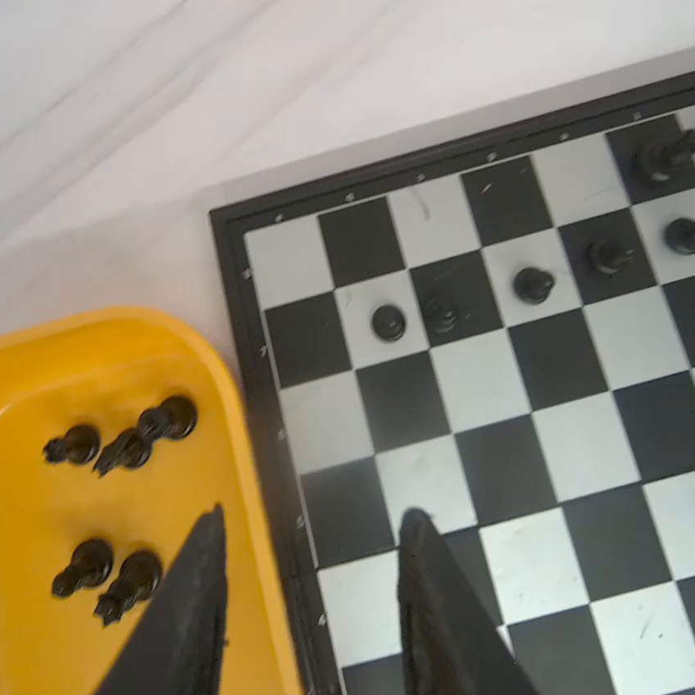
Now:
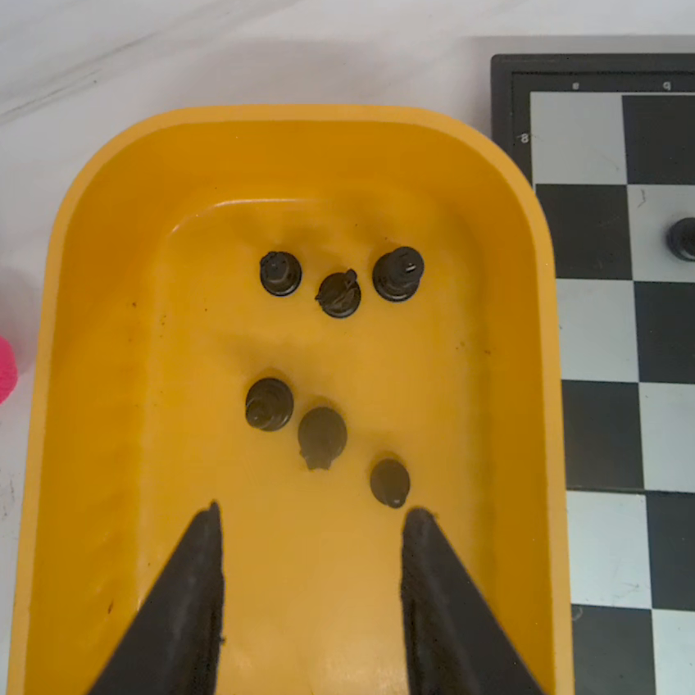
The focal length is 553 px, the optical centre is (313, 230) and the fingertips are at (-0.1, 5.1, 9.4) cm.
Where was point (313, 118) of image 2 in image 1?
[35, 333]
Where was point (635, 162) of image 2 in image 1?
[337, 269]
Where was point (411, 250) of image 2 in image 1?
[183, 390]
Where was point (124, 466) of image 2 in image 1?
out of view
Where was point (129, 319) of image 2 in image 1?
out of view
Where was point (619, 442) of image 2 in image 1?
[367, 511]
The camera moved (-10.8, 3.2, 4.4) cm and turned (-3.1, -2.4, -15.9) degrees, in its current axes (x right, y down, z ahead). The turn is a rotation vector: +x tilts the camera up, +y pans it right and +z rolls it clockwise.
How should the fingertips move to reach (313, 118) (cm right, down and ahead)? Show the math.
Match in image 1: (35, 333)
Lens distortion: small
Corrected for the turn = (35, 333) rotated by (3.1, 2.4, 15.9) degrees = (51, 226)
Parallax in x = 51 − 313 = -262 px
Pixels from centre = 51 − 313 = -262 px
Depth = (focal length × move right − pixels from centre × move ahead) / parallax = (553 × (-10.8) − (-262) × 4.4) / (-262) = (-5972.4 − (-1152.8)) / (-262) = -4819.6 / (-262) = 18.4 cm
Right of the camera ≈ 0.0 cm
Down from the camera ≈ -3.5 cm
From the fingertips = (right, down, depth) − fingertips = (0.0, -3.5, 18.4) − (-0.1, 5.1, 9.4) = (0.1, -8.6, 9.0) cm
Between the fingers? no
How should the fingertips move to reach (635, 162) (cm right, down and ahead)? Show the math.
Match in image 1: (337, 269)
Lens distortion: small
Corrected for the turn = (337, 269) rotated by (3.1, 2.4, 15.9) degrees = (352, 248)
Parallax in x = 352 − 635 = -283 px
Pixels from centre = 352 − 313 = 39 px
Depth = (focal length × move right − pixels from centre × move ahead) / parallax = (553 × (-10.8) − 39 × 4.4) / (-283) = (-5972.4 − 171.6) / (-283) = -6144 / (-283) = 21.7 cm
Right of the camera ≈ 12.7 cm
Down from the camera ≈ -2.5 cm
From the fingertips = (right, down, depth) − fingertips = (12.7, -2.5, 21.7) − (-0.1, 5.1, 9.4) = (12.8, -7.6, 12.3) cm
Between the fingers? no
